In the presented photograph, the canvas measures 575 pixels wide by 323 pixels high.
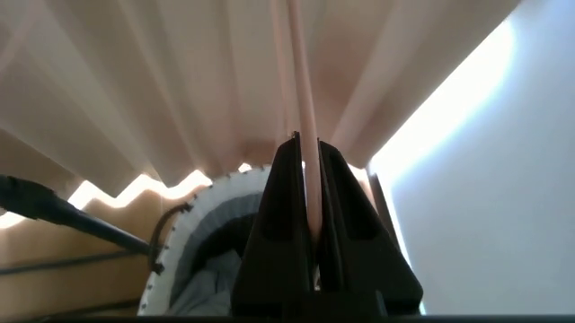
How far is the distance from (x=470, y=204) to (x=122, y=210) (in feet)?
3.408

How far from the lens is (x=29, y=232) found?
91.7cm

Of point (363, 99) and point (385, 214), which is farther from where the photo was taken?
point (385, 214)

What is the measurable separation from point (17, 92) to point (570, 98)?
0.888 metres

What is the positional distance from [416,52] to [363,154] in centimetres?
49.6

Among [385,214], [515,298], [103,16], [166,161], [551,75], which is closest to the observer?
[103,16]

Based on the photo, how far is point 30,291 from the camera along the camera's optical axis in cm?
86.2

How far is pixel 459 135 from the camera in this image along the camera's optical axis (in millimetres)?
670

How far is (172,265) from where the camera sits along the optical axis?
63.8 centimetres

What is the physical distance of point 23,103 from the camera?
48.1cm

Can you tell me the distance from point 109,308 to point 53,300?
0.165 meters

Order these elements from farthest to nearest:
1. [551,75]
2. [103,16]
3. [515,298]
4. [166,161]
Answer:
[166,161] → [515,298] → [551,75] → [103,16]

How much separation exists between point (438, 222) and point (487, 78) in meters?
0.401

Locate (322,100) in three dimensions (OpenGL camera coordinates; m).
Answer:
(0.094, 0.154, -0.717)

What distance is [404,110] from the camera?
801mm

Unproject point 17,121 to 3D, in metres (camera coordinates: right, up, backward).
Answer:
(-0.487, 0.074, -0.517)

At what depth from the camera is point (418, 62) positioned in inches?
25.75

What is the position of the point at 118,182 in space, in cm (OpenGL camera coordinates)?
(-50.4, -6.2, -86.7)

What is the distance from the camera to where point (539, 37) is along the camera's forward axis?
18.72 inches

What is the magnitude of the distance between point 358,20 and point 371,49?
99 millimetres

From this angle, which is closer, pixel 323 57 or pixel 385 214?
pixel 323 57

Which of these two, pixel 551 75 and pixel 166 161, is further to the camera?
pixel 166 161

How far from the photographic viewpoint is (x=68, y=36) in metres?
0.392
